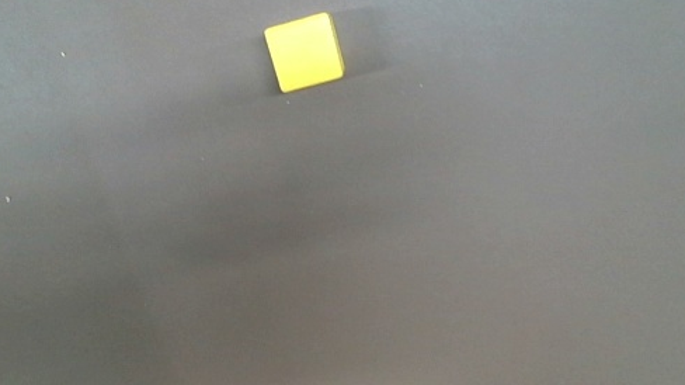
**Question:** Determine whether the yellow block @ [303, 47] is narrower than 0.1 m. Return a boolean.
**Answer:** true

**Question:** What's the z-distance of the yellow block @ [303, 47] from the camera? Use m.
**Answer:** ~0.415 m

